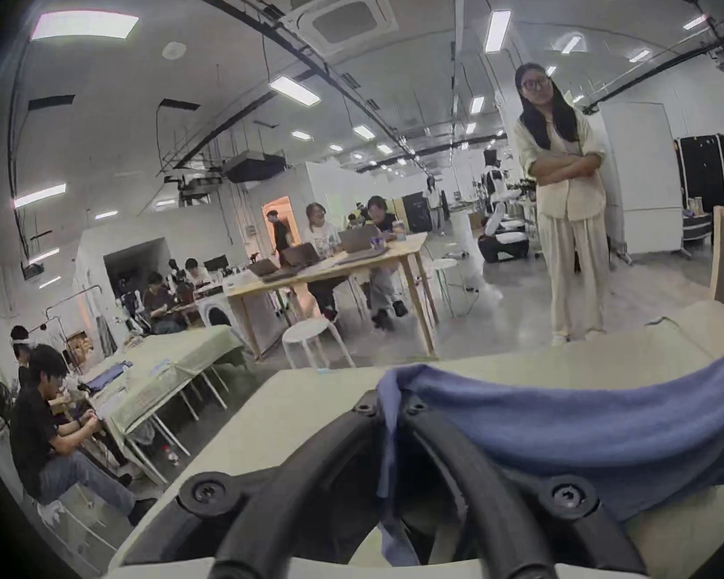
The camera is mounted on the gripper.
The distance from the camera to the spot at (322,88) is 4.6 m.
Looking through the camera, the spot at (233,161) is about 5.2 m away.
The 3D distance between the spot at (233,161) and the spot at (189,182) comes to 1.6 m.
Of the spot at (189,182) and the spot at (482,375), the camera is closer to the spot at (482,375).
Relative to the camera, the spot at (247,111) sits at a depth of 3.6 m.
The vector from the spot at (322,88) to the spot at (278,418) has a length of 6.4 m.
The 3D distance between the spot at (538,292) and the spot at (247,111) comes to 5.3 m.
